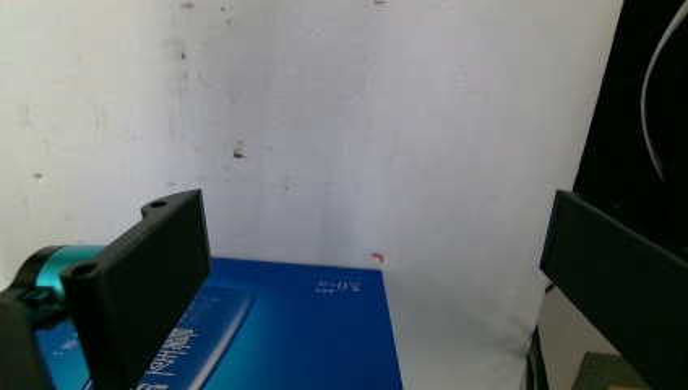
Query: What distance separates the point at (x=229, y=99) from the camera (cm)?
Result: 24.9 cm
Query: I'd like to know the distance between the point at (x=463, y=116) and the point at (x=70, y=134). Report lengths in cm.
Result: 28.7 cm
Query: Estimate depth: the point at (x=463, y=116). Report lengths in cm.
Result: 25.3 cm
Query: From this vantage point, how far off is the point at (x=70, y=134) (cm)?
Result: 25.6 cm
